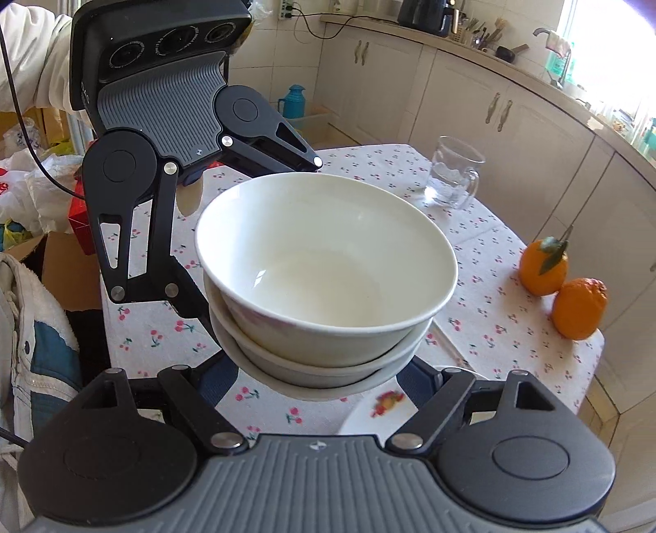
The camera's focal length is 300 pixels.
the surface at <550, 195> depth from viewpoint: 33 inches.
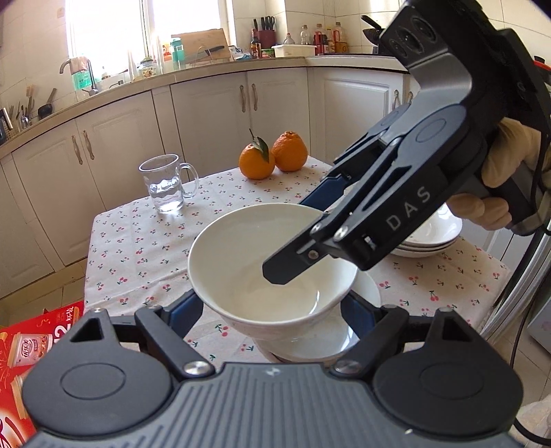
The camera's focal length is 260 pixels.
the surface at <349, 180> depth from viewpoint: 8 inches.
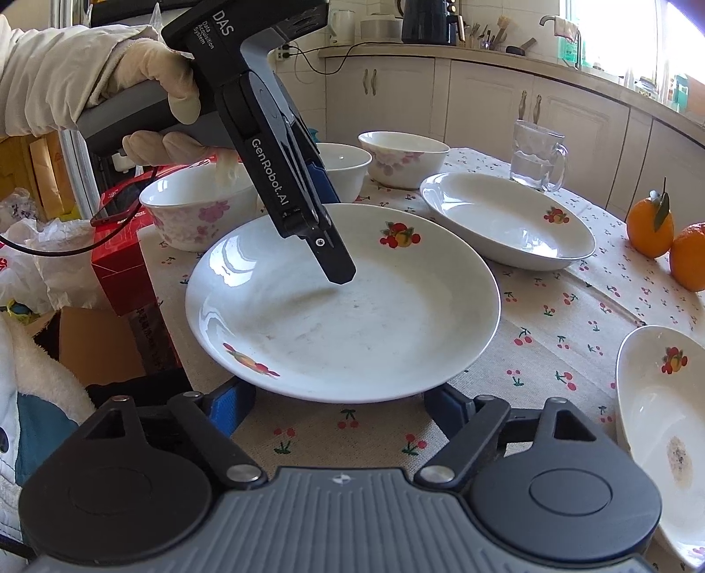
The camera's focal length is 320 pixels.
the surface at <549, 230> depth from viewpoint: 12 inches.
